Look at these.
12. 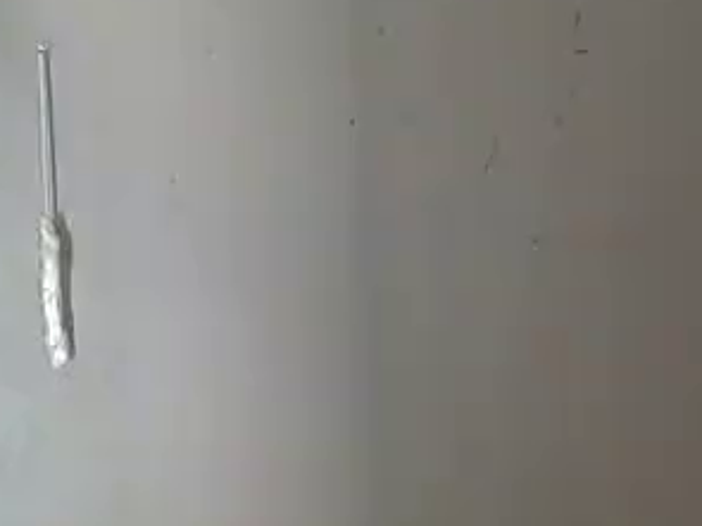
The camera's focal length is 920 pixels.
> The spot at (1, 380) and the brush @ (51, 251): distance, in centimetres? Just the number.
8.9
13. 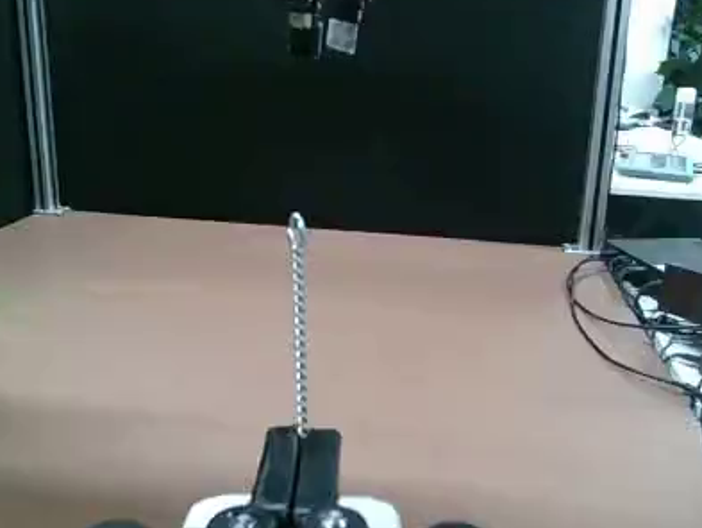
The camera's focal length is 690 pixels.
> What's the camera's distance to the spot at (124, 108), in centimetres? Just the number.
138.9
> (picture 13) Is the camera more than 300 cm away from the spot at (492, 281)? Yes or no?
no
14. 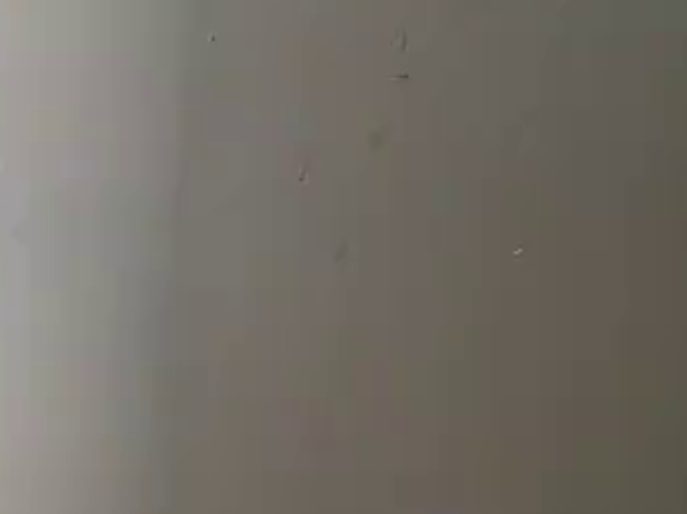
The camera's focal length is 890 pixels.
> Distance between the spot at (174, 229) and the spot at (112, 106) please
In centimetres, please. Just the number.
8.6
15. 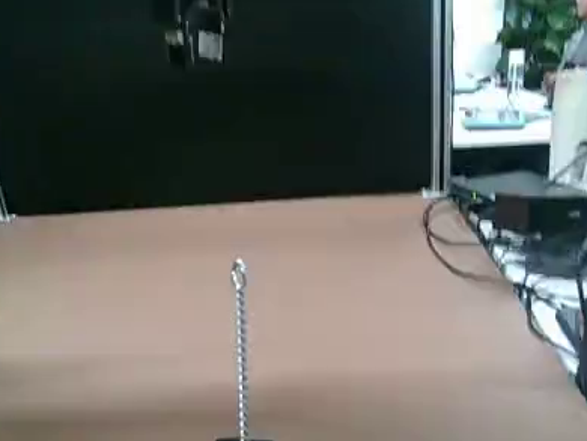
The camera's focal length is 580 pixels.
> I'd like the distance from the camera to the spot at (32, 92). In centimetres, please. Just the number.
140.0
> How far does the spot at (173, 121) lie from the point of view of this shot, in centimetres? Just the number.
140.6
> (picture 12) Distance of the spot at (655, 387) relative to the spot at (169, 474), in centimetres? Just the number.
31.1
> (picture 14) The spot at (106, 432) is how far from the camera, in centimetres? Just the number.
55.7
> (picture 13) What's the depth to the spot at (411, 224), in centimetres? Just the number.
137.8
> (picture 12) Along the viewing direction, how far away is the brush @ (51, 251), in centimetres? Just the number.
59.8
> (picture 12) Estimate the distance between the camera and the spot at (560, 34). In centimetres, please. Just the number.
53.7
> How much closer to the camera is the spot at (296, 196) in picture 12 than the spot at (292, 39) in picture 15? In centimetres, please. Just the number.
76.4
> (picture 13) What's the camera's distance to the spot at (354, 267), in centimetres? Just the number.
120.6
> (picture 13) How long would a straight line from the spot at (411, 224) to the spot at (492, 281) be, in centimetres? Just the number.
26.5
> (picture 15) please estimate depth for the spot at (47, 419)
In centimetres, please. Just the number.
65.8
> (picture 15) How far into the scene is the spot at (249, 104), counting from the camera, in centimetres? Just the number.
138.6
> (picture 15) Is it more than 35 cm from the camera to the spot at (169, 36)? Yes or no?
yes
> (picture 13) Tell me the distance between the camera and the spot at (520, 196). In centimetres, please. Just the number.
133.0
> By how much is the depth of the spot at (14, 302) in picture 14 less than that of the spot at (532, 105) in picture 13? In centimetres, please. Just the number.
73.8
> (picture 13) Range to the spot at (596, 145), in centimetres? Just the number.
128.2
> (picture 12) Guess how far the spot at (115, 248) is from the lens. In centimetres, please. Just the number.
59.3
